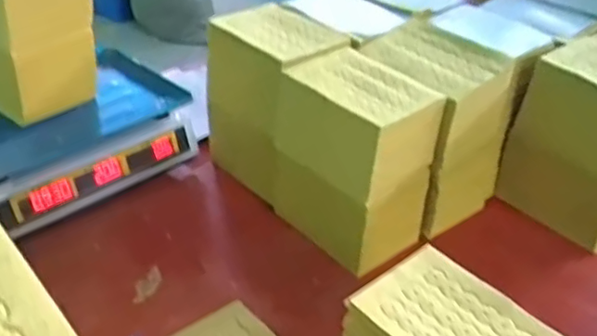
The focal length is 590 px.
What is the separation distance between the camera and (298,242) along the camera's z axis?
30.08 inches

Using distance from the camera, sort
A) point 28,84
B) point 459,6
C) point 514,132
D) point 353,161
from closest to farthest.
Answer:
point 353,161 → point 28,84 → point 514,132 → point 459,6

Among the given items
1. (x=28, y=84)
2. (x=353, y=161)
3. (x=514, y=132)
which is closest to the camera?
(x=353, y=161)

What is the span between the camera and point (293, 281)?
2.370 feet

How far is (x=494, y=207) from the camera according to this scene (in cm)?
82.8

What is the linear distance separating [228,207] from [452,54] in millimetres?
360

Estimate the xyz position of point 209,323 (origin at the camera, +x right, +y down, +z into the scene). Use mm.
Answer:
(-98, 171, 654)

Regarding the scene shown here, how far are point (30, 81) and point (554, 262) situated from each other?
0.704 meters

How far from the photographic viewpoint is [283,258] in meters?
0.747

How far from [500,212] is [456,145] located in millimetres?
128

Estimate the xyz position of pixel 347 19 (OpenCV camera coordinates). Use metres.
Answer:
(0.074, -0.226, 0.909)

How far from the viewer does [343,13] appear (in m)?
0.910

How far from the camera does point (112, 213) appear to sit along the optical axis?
31.33 inches

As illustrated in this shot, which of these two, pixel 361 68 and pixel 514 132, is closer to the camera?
pixel 361 68

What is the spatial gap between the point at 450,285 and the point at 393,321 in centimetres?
7.5

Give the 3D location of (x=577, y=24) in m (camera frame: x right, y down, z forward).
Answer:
(0.402, -0.206, 0.854)

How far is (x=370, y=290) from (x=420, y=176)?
0.250 metres

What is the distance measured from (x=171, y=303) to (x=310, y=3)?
53.1 cm

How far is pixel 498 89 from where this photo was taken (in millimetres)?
713

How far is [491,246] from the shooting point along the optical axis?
81.0 centimetres

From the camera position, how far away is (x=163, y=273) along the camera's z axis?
71.7 centimetres

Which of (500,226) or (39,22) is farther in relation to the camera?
(500,226)

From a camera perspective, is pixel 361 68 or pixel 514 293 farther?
pixel 514 293
